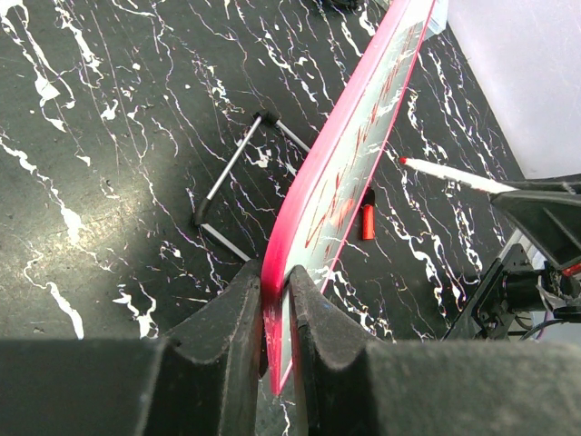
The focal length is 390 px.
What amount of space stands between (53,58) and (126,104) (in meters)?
0.064

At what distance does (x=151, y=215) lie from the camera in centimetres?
32.9

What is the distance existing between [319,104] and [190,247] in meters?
0.244

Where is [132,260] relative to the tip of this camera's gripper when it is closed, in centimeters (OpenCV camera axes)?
(-12.2, 1.5, 16.3)

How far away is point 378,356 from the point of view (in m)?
0.033

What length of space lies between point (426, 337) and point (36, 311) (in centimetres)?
42.6

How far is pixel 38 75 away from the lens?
30.1 centimetres

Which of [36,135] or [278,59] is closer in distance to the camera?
[36,135]

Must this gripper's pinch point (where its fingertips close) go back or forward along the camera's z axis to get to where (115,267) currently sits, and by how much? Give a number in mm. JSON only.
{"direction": "forward", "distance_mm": 155}

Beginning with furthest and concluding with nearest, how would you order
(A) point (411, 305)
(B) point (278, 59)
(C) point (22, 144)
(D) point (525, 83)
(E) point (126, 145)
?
(D) point (525, 83)
(A) point (411, 305)
(B) point (278, 59)
(E) point (126, 145)
(C) point (22, 144)

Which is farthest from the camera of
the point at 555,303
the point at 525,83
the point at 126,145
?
the point at 525,83

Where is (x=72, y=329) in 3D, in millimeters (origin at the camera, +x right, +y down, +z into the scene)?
(-158, 81, 278)

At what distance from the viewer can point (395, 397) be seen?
3.1 cm

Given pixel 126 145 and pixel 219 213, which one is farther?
pixel 219 213

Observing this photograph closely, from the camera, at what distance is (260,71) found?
433 millimetres

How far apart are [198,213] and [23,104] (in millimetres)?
158

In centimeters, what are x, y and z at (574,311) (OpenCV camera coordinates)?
(37.3, 12.3, 51.8)

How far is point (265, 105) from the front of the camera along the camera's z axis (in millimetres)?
427

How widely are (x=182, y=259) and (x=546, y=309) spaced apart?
1.727 ft

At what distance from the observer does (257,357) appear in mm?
113

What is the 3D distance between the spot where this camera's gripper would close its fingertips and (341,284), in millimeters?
297

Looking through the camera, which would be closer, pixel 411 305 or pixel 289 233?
pixel 289 233

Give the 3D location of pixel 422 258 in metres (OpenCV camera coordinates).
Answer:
(0.176, 0.054, 0.526)

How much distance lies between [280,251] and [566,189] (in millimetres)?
297

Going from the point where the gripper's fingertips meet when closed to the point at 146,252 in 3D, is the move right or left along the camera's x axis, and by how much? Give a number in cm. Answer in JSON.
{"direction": "left", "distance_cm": 11.3}

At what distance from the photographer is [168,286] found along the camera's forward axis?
324mm

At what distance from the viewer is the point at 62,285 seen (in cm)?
28.0
